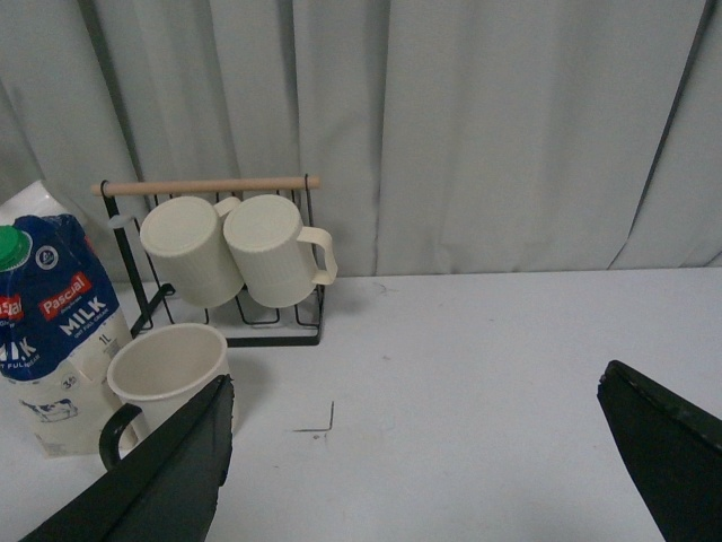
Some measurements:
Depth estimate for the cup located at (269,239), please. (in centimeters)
About 42.1 centimeters
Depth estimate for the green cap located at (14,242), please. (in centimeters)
About 29.9 centimeters
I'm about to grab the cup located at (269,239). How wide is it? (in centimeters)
About 8.9 centimeters
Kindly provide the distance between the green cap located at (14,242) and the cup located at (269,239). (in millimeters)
About 191 millimeters
